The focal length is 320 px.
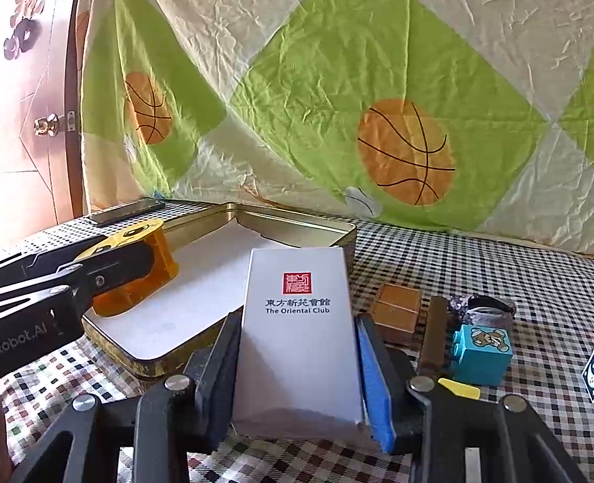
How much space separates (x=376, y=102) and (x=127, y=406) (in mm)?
479

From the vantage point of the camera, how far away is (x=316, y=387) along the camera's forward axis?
9.3 centimetres

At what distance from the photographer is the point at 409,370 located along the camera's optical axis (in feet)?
0.275

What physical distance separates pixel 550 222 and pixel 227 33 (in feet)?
2.077

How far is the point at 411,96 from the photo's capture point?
42.1 centimetres

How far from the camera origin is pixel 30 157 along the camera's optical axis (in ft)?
2.424

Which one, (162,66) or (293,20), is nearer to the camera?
(293,20)

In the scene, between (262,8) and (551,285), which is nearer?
(551,285)

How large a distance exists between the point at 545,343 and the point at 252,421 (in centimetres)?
27.8

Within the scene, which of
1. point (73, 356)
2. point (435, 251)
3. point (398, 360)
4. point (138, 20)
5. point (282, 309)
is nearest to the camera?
point (398, 360)

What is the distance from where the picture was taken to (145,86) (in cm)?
56.3

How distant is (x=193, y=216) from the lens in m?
0.399

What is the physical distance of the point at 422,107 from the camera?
0.421 meters

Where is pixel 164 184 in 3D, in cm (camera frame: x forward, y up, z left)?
(62.0, 11.6, 27.3)

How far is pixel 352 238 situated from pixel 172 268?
215 millimetres

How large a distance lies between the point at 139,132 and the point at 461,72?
0.613m

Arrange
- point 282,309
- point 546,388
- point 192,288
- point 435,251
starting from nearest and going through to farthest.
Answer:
1. point 282,309
2. point 546,388
3. point 192,288
4. point 435,251

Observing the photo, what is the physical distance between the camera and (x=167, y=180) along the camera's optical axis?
0.611 meters

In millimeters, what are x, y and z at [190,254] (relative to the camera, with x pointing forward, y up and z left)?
(377, -15, 130)

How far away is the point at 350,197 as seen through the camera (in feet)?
1.717

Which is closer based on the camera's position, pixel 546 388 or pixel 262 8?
pixel 546 388

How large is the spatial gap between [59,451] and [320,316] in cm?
9.4

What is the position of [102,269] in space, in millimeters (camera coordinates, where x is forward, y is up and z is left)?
(125, -13, 87)
